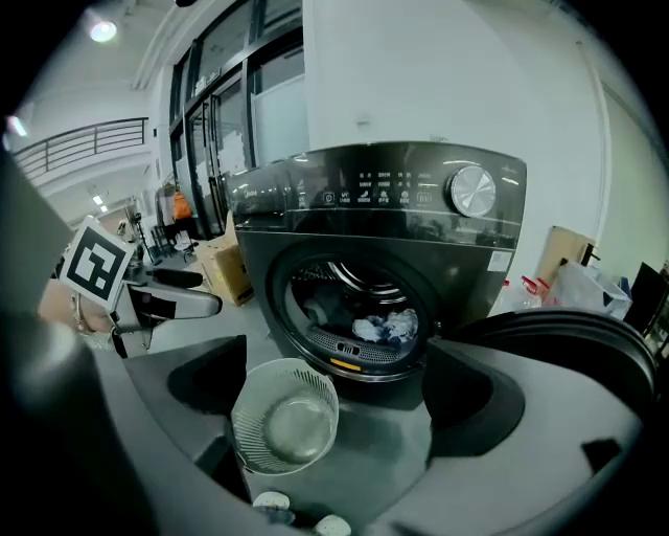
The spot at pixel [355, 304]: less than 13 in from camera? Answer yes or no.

no

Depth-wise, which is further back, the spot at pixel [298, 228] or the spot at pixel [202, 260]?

spot at pixel [202, 260]

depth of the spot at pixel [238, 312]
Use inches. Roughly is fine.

43

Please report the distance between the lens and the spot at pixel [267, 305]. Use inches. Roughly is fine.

18

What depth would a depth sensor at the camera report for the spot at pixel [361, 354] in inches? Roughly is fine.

18

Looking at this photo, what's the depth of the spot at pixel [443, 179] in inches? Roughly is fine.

7

